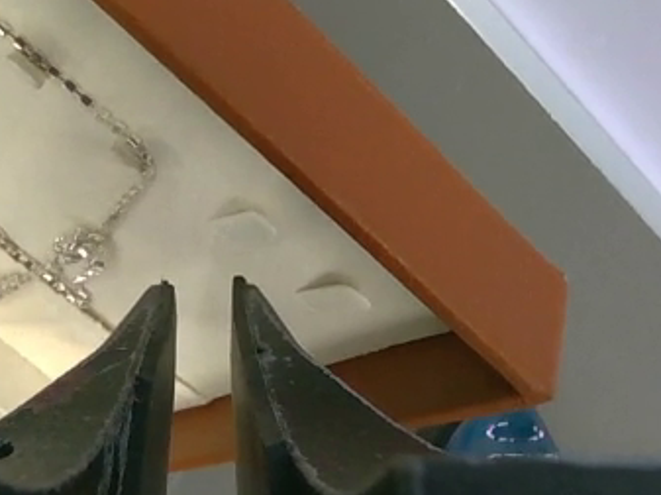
Question: I want to know how far the spot at (601, 258) is from the camera. Use inches. Answer in a sentence.
Answer: The z-distance from the camera to the spot at (601, 258) is 18 inches.

Question: I want to know how far the spot at (306, 319) is from the camera. Use inches. Answer in a sentence.
Answer: The z-distance from the camera to the spot at (306, 319) is 7 inches.

Question: I want to know how far the spot at (479, 116) is from the camera. Use inches. Answer in a sentence.
Answer: The z-distance from the camera to the spot at (479, 116) is 17 inches.

Question: I want to know how far the spot at (140, 158) is from the camera. Use inches. Answer in a sentence.
Answer: The z-distance from the camera to the spot at (140, 158) is 6 inches.

Question: I want to know how far the spot at (4, 246) is from the camera. Use inches. Answer in a sentence.
Answer: The z-distance from the camera to the spot at (4, 246) is 8 inches.

Question: I want to know how far the spot at (367, 364) is from the camera. Use inches. Answer in a sentence.
Answer: The z-distance from the camera to the spot at (367, 364) is 7 inches.

Question: Tell me the distance from the viewpoint to the spot at (57, 130). Use inches. Answer in a sentence.
Answer: The distance from the camera to the spot at (57, 130) is 6 inches.

